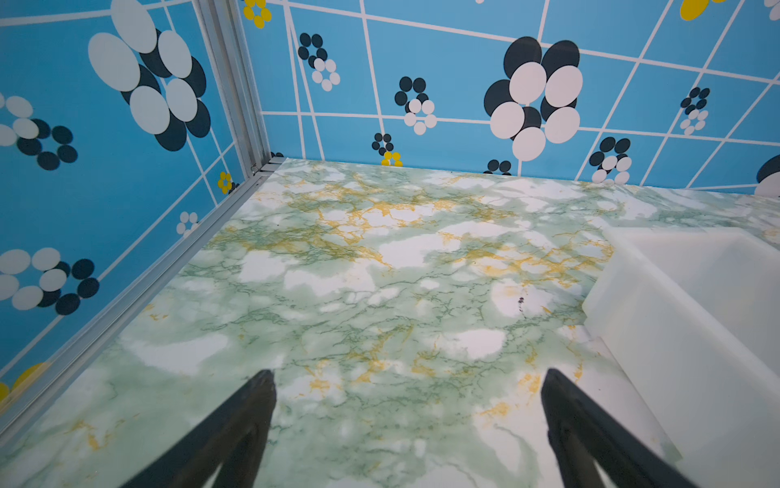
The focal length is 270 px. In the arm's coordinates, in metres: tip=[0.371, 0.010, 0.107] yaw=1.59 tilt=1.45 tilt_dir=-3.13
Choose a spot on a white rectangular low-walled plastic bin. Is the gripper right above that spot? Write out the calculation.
White rectangular low-walled plastic bin: pixel (675, 359)
Where the gripper would land: below the picture
Error right in the picture ≈ 0.169 m
Error up in the picture ≈ 0.043 m
Picture right, in the arm's axes = (cos(yaw), sin(yaw)) = (cos(1.59), sin(1.59)) = (-0.019, 1.000)
Picture up, in the arm's axes = (-sin(yaw), cos(yaw)) = (-1.000, -0.019)
Move = error right · picture right + error up · picture up = 0.169 · (-0.019, 1.000) + 0.043 · (-1.000, -0.019) = (-0.046, 0.168) m
Target = tip + move = (0.371, 0.010) + (-0.046, 0.168) = (0.325, 0.178) m
Length of the move = √((-0.046)² + 0.168²) = 0.174 m
Lined up (within 0.02 m)? 0.174 ≥ 0.02, so no
